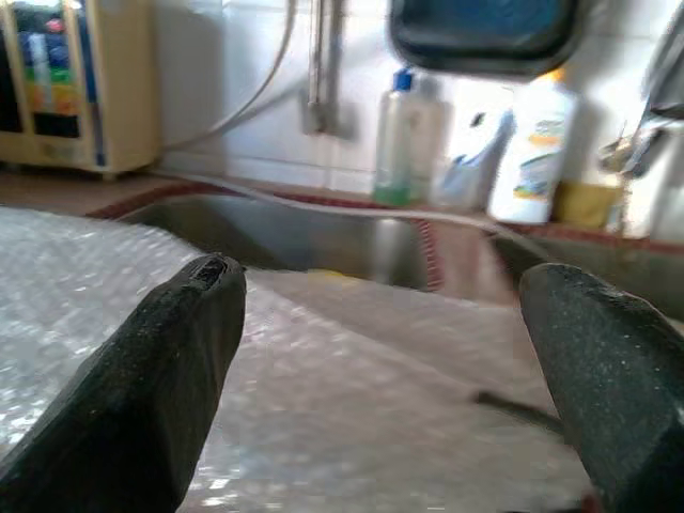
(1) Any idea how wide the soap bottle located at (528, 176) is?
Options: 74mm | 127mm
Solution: 74mm
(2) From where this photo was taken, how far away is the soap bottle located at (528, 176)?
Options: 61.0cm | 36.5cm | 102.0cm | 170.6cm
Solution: 61.0cm
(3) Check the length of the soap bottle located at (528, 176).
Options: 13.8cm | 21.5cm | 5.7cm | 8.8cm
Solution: 21.5cm
